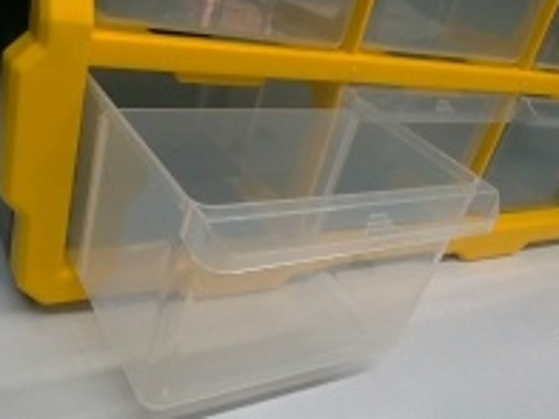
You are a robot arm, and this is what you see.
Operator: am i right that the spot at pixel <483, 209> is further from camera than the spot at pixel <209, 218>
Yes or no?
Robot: Yes
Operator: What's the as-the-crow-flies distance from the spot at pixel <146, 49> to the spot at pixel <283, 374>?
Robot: 0.126 metres
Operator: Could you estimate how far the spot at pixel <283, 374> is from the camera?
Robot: 0.224 metres
